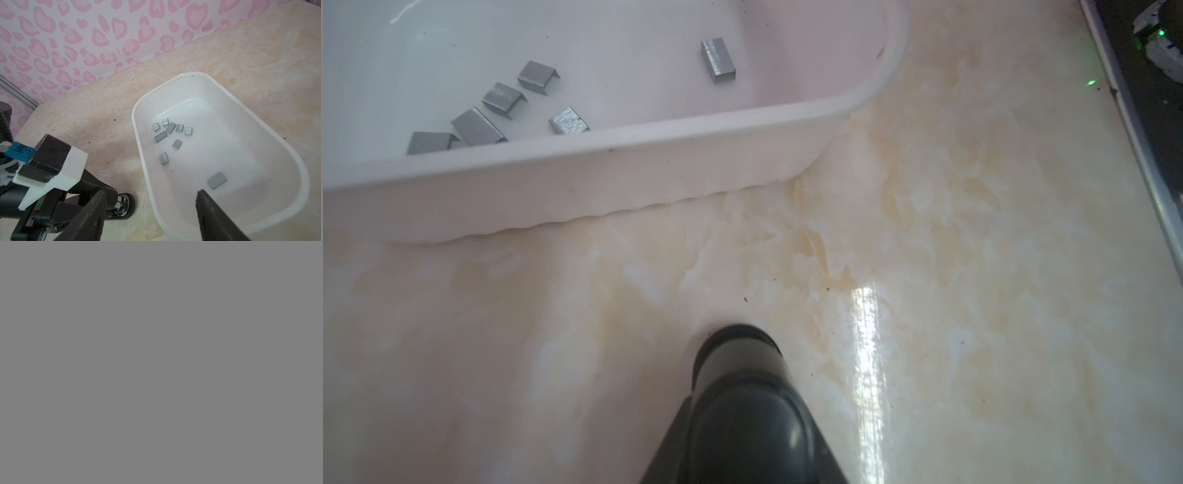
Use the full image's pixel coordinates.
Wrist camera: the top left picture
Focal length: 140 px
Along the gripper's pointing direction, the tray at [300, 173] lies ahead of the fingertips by 2.9 cm.
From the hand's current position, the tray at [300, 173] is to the right.
